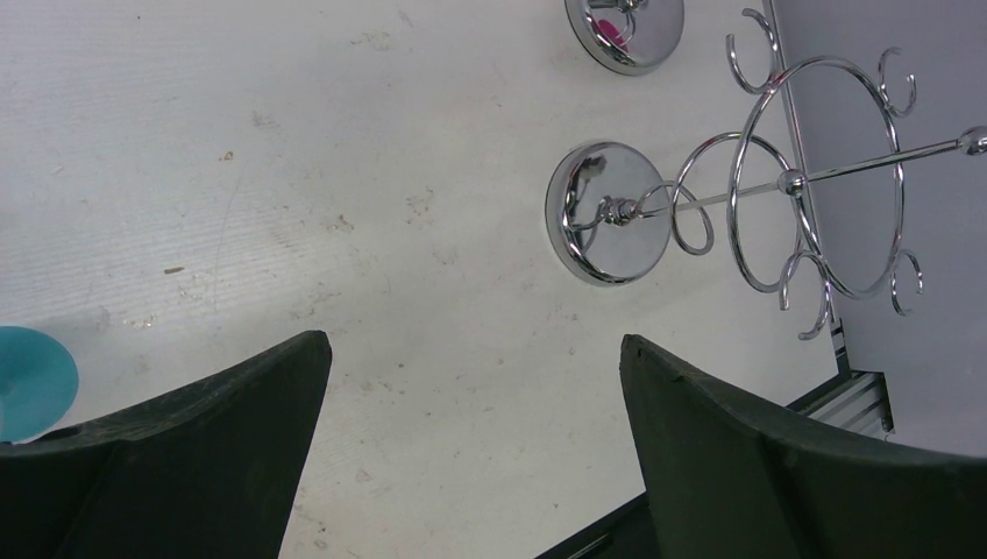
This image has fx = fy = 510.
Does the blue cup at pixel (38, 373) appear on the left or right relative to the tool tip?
Left

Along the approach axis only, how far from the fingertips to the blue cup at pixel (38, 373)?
7.6 centimeters

